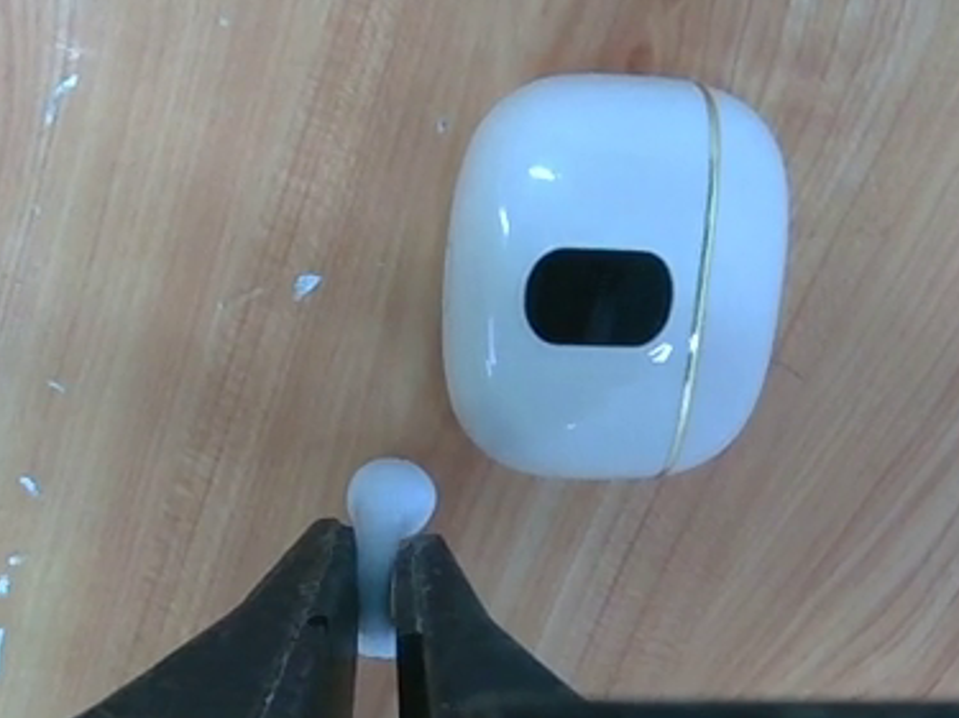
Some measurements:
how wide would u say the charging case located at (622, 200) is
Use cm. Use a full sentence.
Width-wise, the charging case located at (622, 200) comes in at 4.5 centimeters.

